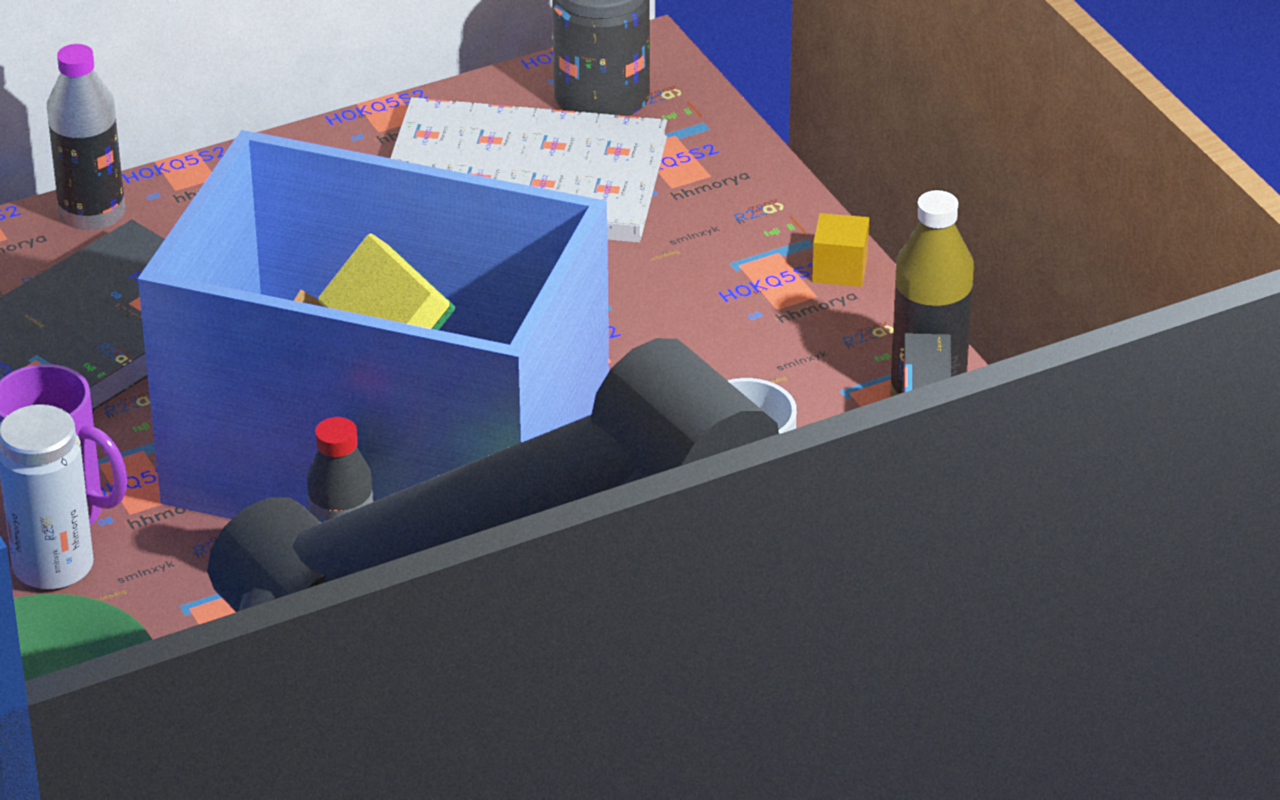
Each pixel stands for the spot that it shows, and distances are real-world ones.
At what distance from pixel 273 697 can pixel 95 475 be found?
775 millimetres

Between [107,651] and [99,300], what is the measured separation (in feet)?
1.33

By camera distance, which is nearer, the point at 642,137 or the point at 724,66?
the point at 642,137

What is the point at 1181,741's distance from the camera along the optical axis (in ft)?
9.43

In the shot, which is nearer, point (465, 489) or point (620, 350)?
point (465, 489)

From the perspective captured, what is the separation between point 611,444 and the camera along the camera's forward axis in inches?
107.50

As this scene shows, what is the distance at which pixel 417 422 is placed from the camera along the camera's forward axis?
120.98 inches

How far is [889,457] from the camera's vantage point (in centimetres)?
256.8

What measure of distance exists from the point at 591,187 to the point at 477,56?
28.1 centimetres

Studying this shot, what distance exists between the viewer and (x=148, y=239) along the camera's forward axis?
3436 millimetres

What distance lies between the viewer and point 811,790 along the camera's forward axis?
2.72m

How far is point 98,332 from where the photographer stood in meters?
3.34

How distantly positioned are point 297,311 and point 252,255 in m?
0.24

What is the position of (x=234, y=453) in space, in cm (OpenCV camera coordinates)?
(-30.9, 4.1, 315.4)

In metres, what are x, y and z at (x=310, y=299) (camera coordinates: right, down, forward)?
(-0.252, -0.077, 3.170)

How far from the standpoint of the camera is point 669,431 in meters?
2.69

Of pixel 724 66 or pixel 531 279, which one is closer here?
pixel 531 279

